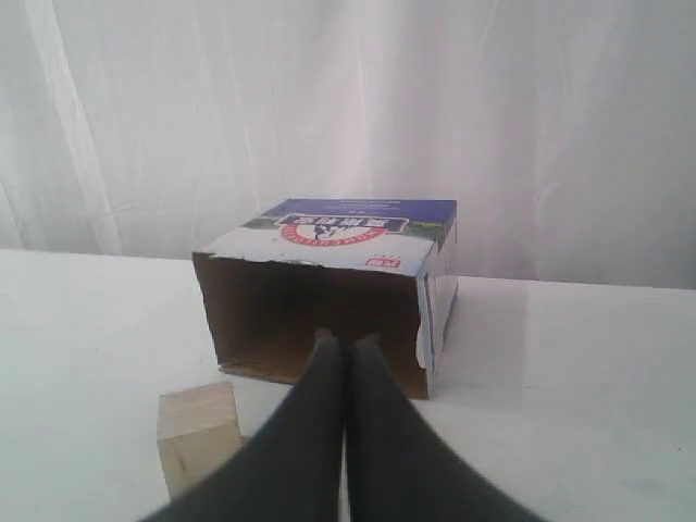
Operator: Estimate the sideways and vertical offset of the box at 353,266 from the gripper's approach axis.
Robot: 1.2 cm right, 12.7 cm down
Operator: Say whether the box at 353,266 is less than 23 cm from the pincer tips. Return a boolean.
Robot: false
